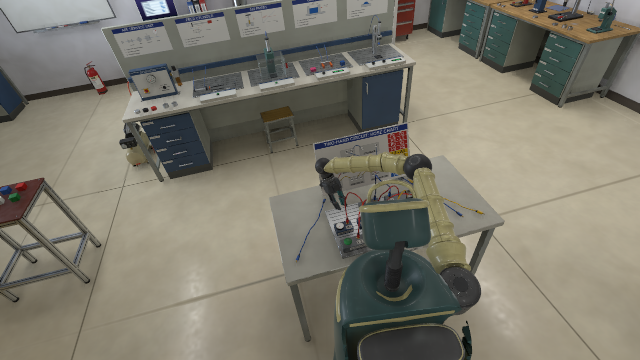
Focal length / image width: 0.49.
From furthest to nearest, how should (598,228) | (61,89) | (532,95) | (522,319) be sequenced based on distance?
(61,89), (532,95), (598,228), (522,319)

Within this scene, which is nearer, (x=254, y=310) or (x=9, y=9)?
(x=254, y=310)

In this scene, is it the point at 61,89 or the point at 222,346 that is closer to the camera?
the point at 222,346

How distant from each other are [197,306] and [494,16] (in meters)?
5.132

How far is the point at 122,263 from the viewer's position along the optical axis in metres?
2.709

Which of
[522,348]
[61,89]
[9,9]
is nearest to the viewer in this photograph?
[522,348]

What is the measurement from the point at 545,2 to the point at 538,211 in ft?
9.696

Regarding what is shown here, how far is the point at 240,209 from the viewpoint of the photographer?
3.062 meters

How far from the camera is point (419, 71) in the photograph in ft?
16.155

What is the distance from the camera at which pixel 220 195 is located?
10.600ft

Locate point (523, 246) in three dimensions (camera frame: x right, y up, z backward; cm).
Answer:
(159.1, -52.0, -250.5)

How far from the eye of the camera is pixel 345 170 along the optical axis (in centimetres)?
153.9

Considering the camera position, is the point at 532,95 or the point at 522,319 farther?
the point at 532,95

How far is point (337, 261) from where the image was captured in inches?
63.69

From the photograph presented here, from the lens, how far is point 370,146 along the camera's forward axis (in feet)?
6.112

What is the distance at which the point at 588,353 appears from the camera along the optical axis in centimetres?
192.6

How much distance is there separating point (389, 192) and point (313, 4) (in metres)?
2.388

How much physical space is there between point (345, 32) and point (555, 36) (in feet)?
8.037

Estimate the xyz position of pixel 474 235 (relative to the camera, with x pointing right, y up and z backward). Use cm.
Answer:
(126.3, -45.4, -261.9)

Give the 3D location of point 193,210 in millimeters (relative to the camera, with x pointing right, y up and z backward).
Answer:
(-1226, -296, -3105)

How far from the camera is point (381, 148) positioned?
1882mm

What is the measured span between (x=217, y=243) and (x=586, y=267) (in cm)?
286.6

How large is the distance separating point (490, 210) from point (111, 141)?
4423 mm
